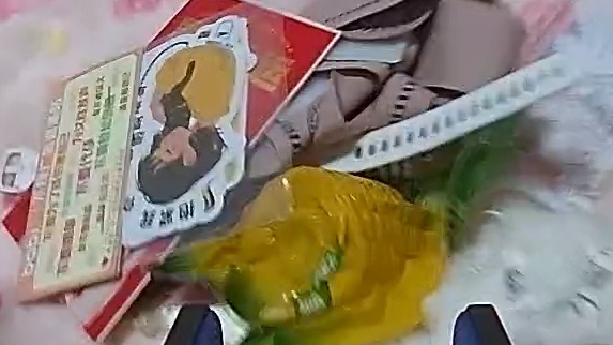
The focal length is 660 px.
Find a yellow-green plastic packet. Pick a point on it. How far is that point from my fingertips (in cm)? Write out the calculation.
Where the fingertips would meet: at (343, 331), depth ≈ 12.9 cm
Yellow-green plastic packet: at (333, 264), depth ≈ 17.6 cm
Ahead = object depth - fingertip depth = 17.6 - 12.9 = 4.7 cm
Right of the fingertips ≈ -0.2 cm
Down from the fingertips ≈ -0.6 cm
Straight-line distance = √(ahead² + right² + down²) = √(4.7² + (-0.2)² + (-0.6)²) = 4.7 cm
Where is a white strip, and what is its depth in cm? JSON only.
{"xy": [453, 114], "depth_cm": 19.1}
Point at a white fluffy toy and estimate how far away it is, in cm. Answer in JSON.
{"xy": [581, 306], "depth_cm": 15.6}
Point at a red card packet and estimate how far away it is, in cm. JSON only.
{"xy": [286, 45], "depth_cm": 23.0}
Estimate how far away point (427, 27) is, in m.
0.219
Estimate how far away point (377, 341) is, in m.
0.174
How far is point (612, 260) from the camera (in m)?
0.160
